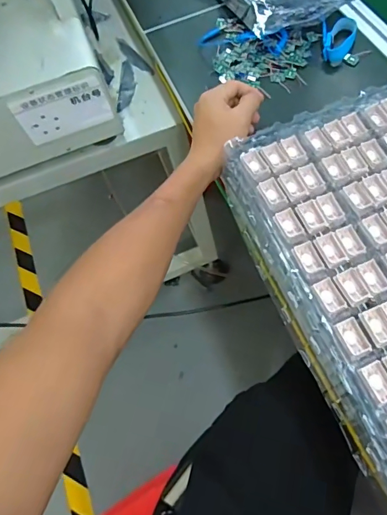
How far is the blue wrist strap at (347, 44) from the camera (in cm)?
63.2
